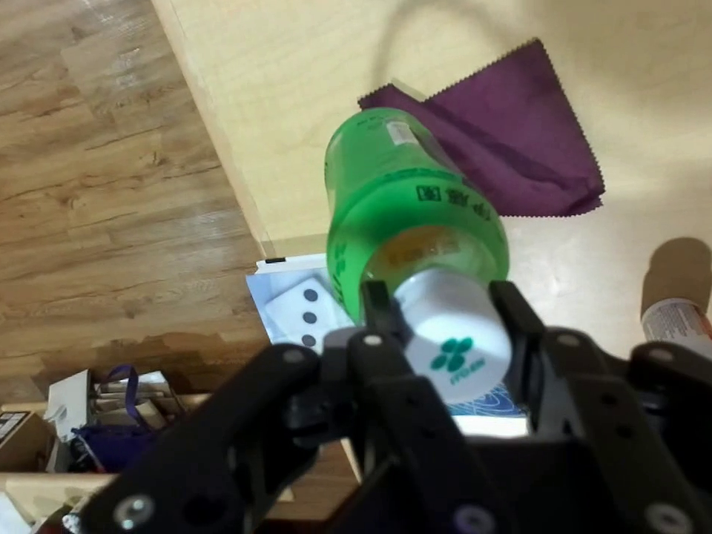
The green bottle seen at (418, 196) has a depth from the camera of 18.0 cm.
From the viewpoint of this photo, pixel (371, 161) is 21.5 cm away.
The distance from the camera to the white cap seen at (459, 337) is 14.0 cm.
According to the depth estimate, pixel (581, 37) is 38.9 cm from the camera.
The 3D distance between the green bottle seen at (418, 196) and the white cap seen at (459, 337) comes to 5.8 cm.
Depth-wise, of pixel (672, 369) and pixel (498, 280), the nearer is pixel (672, 369).
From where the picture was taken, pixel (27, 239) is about 180.6 cm away.
